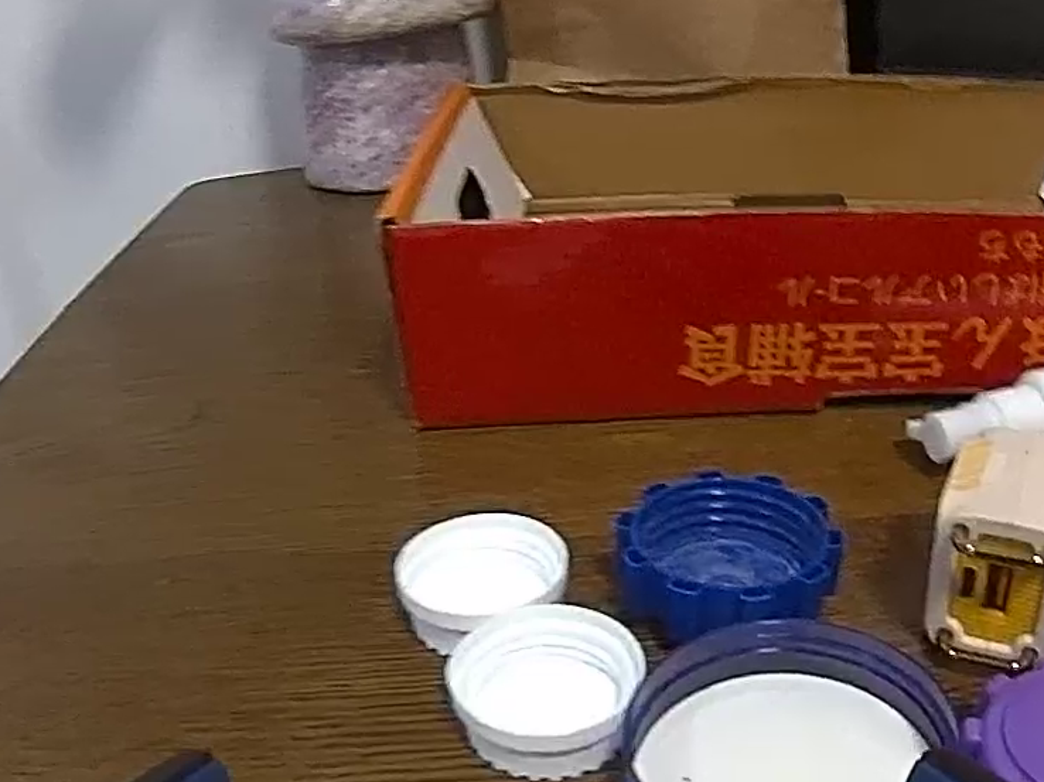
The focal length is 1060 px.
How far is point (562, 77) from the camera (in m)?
0.61
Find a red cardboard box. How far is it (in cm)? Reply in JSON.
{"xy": [760, 242], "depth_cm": 30.4}
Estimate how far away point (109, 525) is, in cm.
31.0
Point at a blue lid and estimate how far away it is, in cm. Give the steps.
Location: (713, 547)
Edges: (618, 571), (834, 527)
Apparent size = sqrt((834 - 618)^2 + (571 - 527)^2) = 220 px
Actual size: about 5.4 cm
Depth = focal length * actual size / apparent size = 1060 * 5.4 / 220 = 26.0 cm
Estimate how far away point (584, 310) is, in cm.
31.8
